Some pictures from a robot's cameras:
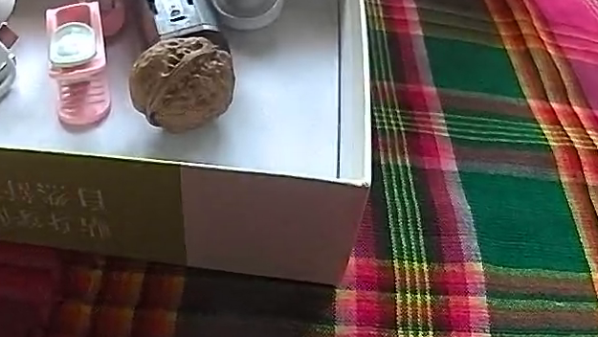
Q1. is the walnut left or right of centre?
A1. Left.

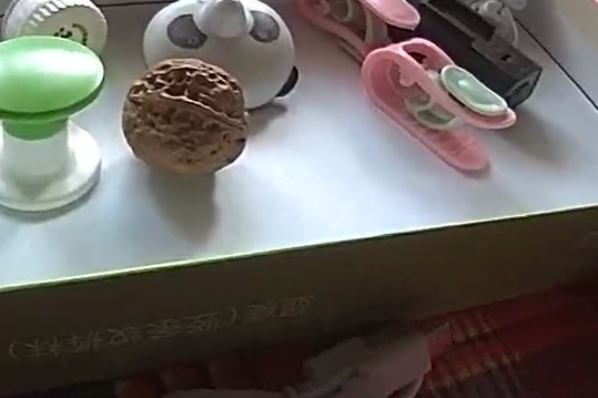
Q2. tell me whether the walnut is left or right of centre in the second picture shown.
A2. Left.

